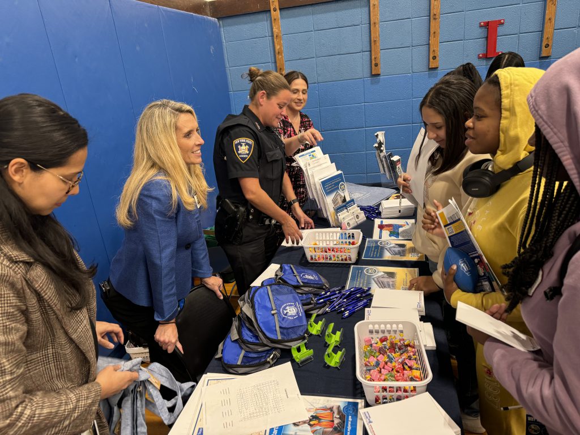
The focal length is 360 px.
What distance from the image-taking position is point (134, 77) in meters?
2.72

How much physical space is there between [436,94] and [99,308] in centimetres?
229

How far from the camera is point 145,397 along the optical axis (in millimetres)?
1176

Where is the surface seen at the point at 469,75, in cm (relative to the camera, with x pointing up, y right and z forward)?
(93, 118, 238)

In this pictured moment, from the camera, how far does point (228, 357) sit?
1.34 meters

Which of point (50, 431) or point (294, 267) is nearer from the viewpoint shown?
point (50, 431)

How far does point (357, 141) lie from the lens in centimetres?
415

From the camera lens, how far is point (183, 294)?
1.77 m

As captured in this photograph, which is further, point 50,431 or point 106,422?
point 106,422

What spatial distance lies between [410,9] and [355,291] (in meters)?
3.19

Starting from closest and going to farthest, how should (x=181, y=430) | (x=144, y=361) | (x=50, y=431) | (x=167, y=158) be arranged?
(x=50, y=431) → (x=181, y=430) → (x=167, y=158) → (x=144, y=361)

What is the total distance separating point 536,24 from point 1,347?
4487mm

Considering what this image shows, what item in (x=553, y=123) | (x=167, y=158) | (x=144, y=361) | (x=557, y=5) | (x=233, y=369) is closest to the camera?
(x=553, y=123)

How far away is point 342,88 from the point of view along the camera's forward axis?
3980 mm

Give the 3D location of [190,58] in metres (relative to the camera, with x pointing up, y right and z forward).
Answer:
(1.54, -0.96, 3.51)

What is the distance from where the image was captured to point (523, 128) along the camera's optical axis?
1.09 metres

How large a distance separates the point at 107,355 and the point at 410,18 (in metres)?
3.95

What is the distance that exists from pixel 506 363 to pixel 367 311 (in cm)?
60

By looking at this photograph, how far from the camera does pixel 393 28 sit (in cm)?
368

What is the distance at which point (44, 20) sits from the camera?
2008 mm

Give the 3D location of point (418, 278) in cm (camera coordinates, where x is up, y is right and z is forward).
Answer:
(-27, 57, 161)

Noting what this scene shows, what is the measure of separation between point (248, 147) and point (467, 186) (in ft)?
4.08
